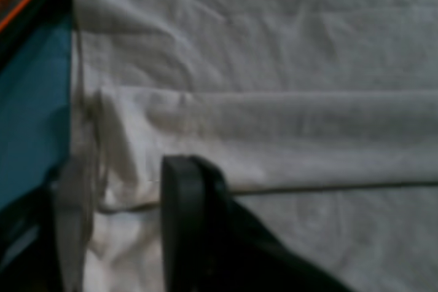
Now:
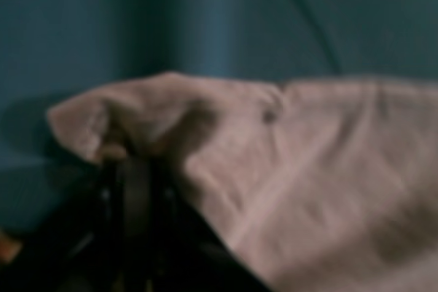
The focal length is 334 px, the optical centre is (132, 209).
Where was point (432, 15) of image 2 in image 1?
out of view
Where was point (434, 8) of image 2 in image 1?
out of view
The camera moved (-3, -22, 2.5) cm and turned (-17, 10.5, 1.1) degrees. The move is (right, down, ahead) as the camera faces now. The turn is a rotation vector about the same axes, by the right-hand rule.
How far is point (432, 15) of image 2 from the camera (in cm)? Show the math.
Same point in image 1: out of view, so can't triangulate
Estimated depth ≈ 12.1 cm
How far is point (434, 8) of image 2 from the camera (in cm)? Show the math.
Same point in image 1: out of view, so can't triangulate
Estimated depth ≈ 12.0 cm
